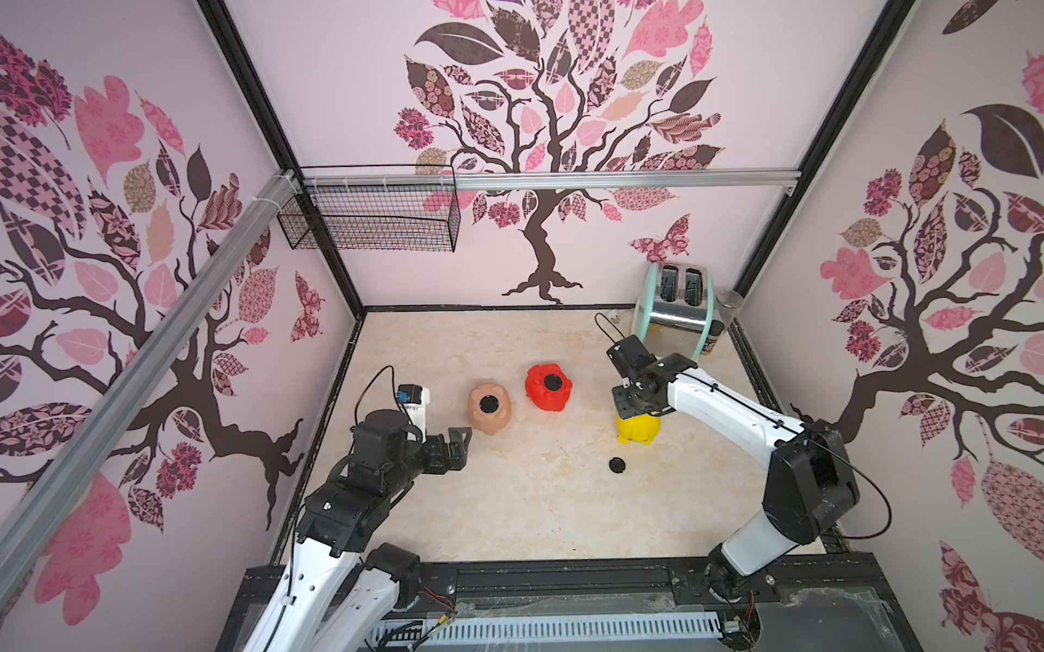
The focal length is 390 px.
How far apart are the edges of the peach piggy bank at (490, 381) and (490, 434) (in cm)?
12.9
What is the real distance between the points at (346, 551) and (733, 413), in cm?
50.8
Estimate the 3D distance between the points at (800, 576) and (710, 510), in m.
0.19
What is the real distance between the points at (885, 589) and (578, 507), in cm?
59.5
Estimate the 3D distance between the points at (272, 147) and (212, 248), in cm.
29.5
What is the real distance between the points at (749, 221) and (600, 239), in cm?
41.1
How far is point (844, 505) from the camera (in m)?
0.47
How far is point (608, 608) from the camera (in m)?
0.74
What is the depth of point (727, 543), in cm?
64.5
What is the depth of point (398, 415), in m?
0.55
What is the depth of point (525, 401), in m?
1.00
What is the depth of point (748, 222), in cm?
109.7
